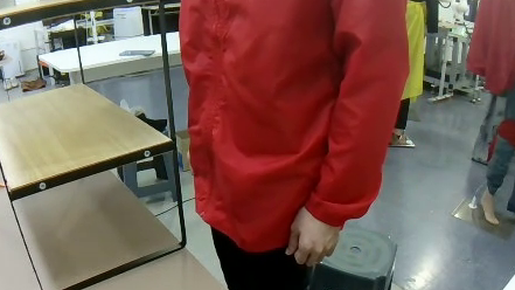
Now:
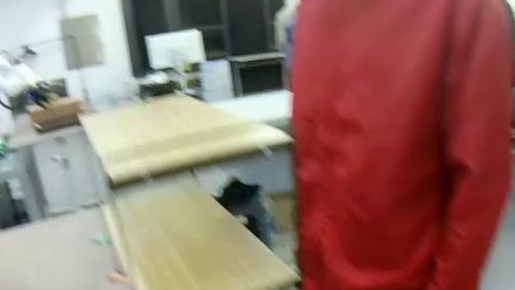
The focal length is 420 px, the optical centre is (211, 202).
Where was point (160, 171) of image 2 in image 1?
[18, 9]
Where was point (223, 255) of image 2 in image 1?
[98, 130]
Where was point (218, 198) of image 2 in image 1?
hidden
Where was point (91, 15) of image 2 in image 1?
out of view
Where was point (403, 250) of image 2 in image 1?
[294, 133]
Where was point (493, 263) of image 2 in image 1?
[407, 198]
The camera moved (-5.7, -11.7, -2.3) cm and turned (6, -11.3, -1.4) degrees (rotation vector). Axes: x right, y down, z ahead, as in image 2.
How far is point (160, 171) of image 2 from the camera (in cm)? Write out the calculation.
In image 1: (18, 9)
Lens distortion: too large to triangulate
Depth by eye ≈ 40.9 cm
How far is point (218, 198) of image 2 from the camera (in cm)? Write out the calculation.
In image 1: hidden, so can't triangulate
Depth by eye ≈ 228.8 cm
